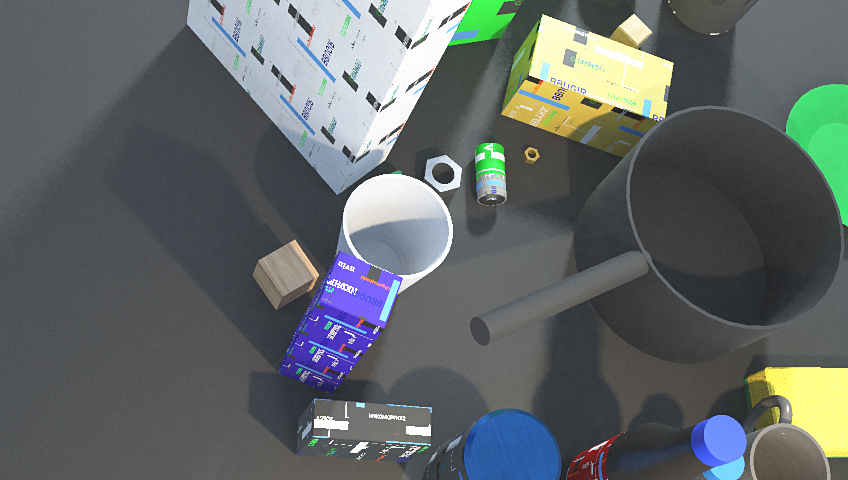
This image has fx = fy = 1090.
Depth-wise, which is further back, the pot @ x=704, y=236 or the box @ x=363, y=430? The pot.
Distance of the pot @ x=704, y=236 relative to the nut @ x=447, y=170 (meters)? 0.253 m.
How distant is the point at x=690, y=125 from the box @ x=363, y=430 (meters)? 0.402 m.
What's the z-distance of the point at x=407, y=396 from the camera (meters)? 0.886 m.
